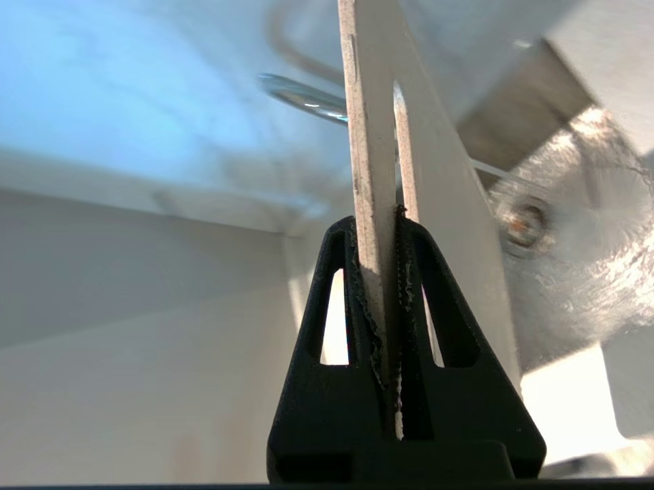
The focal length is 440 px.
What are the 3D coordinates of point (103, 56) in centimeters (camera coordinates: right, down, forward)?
(-31.4, -26.5, 61.7)

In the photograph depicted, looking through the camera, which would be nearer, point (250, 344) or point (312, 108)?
point (312, 108)

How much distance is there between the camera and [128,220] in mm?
905

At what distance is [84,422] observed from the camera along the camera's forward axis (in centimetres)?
68.8

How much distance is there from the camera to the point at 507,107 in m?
0.703

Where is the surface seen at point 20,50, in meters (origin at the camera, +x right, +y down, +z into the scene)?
(-0.410, -0.261, 0.588)

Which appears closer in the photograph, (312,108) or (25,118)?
(312,108)

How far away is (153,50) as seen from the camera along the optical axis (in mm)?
623

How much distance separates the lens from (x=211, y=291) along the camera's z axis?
3.045 feet

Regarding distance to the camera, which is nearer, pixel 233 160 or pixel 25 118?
pixel 25 118

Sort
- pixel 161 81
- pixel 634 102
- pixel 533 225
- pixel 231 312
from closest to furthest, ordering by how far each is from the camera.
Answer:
pixel 634 102, pixel 161 81, pixel 533 225, pixel 231 312

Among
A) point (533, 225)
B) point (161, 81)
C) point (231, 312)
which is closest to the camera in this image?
point (161, 81)

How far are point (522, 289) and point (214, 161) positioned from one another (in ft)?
2.060

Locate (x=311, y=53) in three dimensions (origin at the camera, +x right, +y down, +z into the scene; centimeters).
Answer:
(-2.4, -29.9, 68.4)

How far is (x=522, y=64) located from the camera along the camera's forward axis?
63.7 cm

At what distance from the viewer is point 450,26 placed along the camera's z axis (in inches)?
27.28

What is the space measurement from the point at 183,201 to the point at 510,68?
2.188 feet

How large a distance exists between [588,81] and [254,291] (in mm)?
730

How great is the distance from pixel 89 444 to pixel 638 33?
0.934 meters

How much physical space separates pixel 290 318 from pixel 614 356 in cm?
65.6

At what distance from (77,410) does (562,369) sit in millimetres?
708

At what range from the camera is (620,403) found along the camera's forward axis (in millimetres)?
472

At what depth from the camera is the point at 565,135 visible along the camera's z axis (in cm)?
77.1
